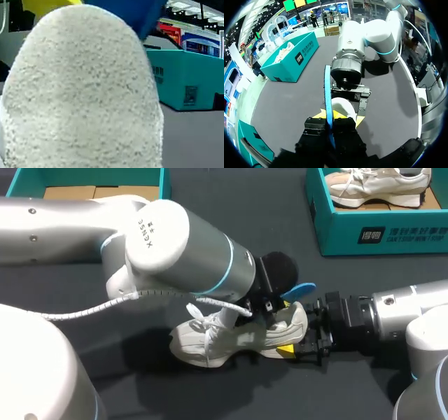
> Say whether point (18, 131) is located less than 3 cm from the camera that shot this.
No.
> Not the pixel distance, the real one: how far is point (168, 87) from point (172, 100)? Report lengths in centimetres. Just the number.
3.5
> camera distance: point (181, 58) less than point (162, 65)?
Yes.
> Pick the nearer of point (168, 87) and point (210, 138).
point (210, 138)
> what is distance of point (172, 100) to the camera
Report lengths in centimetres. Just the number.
43.0
